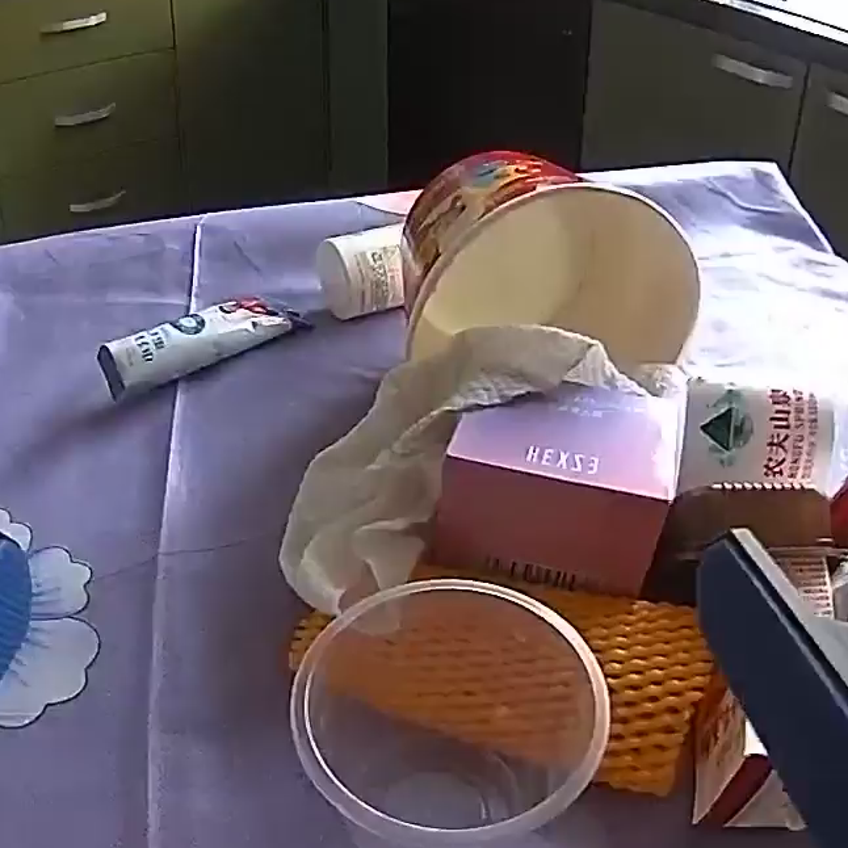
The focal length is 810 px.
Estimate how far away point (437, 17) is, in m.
1.534
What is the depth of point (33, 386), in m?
0.413
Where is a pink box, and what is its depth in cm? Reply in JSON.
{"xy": [553, 485], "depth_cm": 25.3}
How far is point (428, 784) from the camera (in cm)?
23.4
